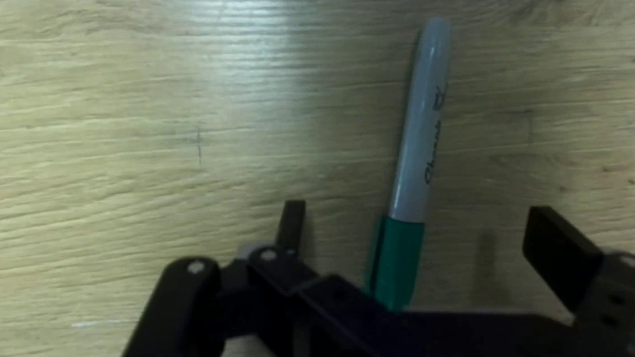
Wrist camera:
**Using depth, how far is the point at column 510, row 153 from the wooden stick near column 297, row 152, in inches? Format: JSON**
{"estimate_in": null}

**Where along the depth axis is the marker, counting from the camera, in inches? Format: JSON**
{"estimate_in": 6.9}

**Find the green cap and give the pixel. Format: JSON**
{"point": [403, 255]}

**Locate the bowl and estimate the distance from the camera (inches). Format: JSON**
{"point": null, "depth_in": null}

